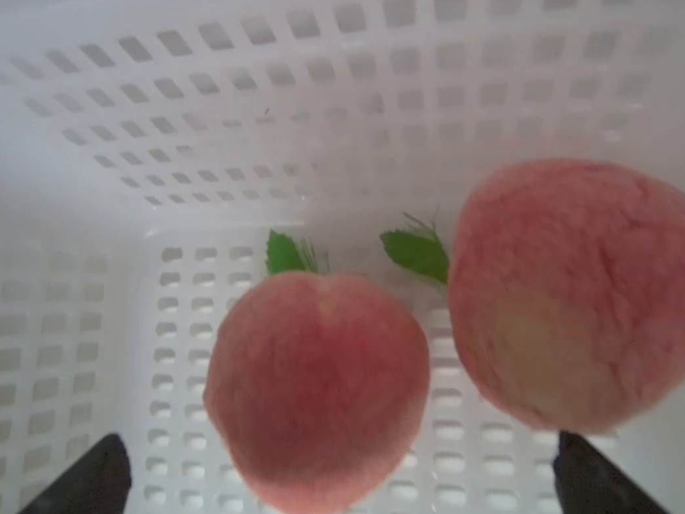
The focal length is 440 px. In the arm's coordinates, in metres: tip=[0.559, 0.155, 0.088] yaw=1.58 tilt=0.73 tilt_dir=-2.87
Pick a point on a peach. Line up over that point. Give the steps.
Peach: at (317, 395)
Going straight down, the gripper lands at: (344, 452)
Gap right in the image: about -0.006 m
Gap up in the image: about 0.011 m
Image right, in the arm's axes = (cos(yaw), sin(yaw)) = (cos(1.58), sin(1.58)) = (-0.009, 1.000)
Image up, in the arm's axes = (-sin(yaw), cos(yaw)) = (-1.000, -0.009)
Move = gap right * image right + gap up * image up = -0.006 * (-0.009, 1.000) + 0.011 * (-1.000, -0.009) = (-0.011, -0.006) m
New position = tip + move = (0.559, 0.155) + (-0.011, -0.006) = (0.548, 0.149) m
Distance to move = sqrt((-0.011)^2 + (-0.006)^2) = 0.013 m
Lined up already (within 0.02 m)? 0.013 < 0.02, so yes
